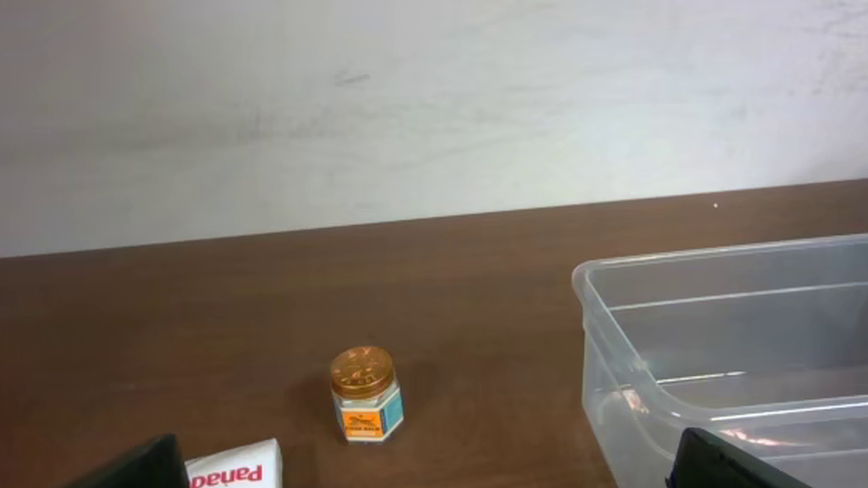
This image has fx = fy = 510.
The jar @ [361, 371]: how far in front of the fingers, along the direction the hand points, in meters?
around 0.173 meters

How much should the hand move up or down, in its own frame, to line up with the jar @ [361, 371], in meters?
down 0.107 meters

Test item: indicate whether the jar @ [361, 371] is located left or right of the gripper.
left

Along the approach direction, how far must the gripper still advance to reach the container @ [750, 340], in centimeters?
around 20.4 centimeters

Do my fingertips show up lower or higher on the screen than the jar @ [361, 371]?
lower

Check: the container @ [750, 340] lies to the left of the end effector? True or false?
false

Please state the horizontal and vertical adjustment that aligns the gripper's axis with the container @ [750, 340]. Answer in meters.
right 0.206 meters; down 0.106 meters

